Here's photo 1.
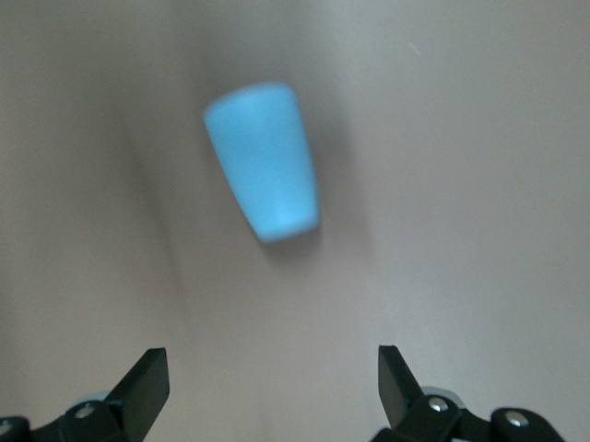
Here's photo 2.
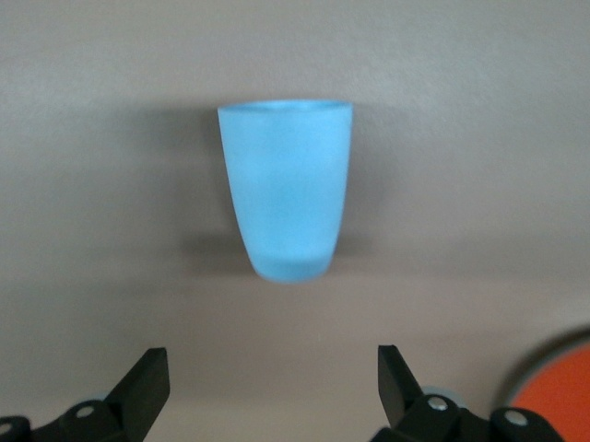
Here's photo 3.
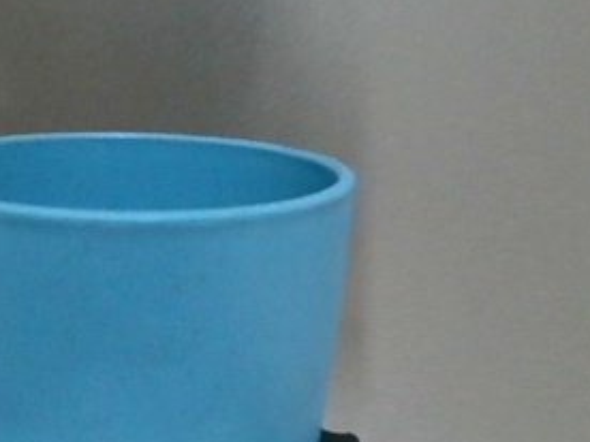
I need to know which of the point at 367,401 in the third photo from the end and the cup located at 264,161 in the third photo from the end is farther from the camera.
point at 367,401 in the third photo from the end

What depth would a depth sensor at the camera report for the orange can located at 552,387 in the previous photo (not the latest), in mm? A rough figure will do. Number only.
260

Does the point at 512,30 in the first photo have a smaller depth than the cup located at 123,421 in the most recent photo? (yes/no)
No.

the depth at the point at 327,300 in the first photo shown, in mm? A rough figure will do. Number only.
316

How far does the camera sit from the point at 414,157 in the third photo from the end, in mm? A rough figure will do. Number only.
305

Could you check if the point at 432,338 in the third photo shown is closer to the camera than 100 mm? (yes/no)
No.

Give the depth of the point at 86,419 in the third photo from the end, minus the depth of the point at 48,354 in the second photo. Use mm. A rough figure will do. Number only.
-218

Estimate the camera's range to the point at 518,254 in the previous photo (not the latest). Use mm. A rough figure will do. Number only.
267

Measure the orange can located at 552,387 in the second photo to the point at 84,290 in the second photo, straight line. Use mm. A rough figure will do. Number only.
374

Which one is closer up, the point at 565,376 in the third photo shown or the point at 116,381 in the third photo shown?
point at 116,381 in the third photo shown

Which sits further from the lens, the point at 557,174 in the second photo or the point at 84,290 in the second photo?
point at 84,290 in the second photo

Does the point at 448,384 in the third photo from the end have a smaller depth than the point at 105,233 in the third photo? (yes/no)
No.

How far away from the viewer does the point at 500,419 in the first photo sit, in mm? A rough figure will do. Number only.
96

